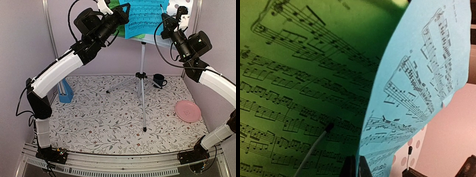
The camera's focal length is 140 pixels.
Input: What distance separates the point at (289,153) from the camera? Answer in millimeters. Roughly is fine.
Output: 127 millimetres
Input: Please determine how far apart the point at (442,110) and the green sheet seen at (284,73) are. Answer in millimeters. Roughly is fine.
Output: 664 millimetres
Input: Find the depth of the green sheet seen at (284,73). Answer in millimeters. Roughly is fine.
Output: 119 millimetres
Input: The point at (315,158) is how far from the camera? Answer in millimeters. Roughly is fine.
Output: 145 millimetres
